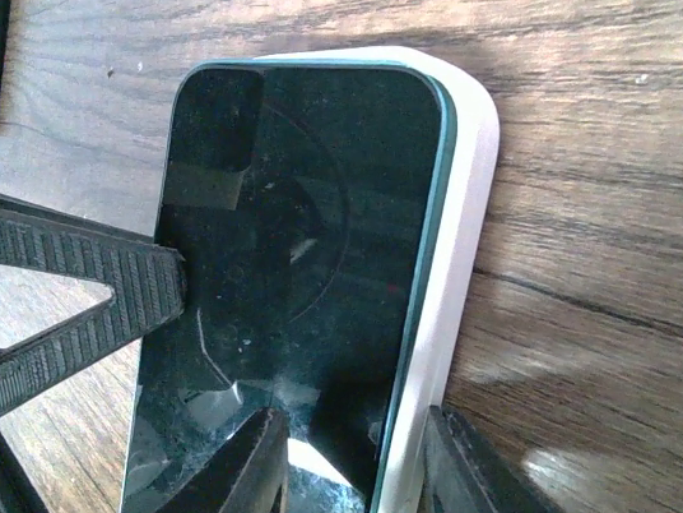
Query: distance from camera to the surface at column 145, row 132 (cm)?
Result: 17.9cm
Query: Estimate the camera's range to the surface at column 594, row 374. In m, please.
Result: 0.079m
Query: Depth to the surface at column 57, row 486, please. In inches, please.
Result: 9.5in
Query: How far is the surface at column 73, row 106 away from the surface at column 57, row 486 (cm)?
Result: 18.1cm
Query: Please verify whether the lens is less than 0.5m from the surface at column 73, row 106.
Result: yes
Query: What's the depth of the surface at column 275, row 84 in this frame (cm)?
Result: 10.3cm
